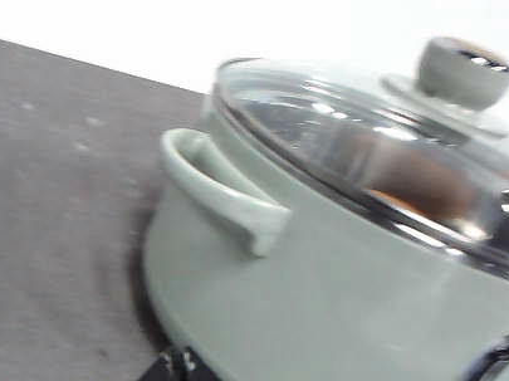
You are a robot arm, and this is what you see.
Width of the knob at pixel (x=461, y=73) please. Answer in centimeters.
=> About 3.0 cm.
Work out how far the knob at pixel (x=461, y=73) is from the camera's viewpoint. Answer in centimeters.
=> About 27.3 cm.
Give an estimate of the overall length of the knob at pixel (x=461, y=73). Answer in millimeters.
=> About 43 mm.
